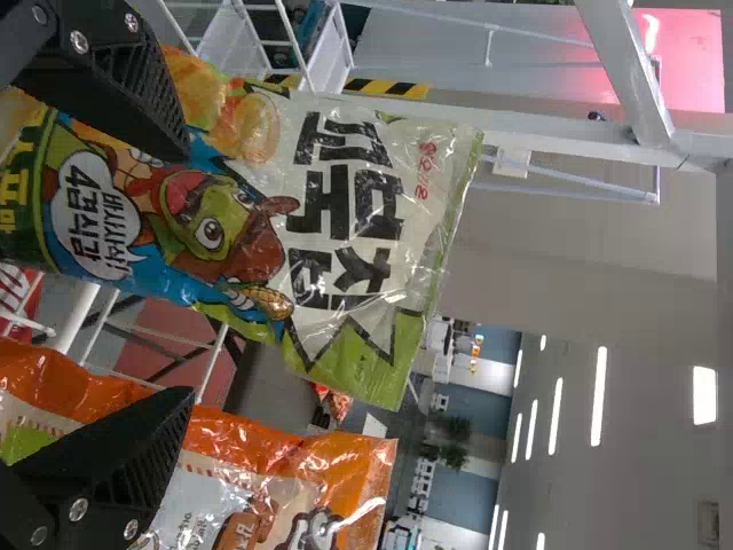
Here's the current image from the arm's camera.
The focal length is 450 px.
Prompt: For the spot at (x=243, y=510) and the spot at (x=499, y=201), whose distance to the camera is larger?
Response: the spot at (x=499, y=201)

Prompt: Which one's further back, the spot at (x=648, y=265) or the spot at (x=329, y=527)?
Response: the spot at (x=648, y=265)

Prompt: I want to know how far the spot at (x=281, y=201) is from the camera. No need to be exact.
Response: ~211 millimeters

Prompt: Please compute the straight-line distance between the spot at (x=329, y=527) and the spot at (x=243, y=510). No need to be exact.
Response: ~34 millimeters

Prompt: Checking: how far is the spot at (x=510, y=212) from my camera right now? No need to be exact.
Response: ~1505 millimeters

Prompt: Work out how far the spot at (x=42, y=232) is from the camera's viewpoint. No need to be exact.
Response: ~198 millimeters

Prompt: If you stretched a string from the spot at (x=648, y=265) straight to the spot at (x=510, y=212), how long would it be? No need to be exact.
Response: ~445 millimeters

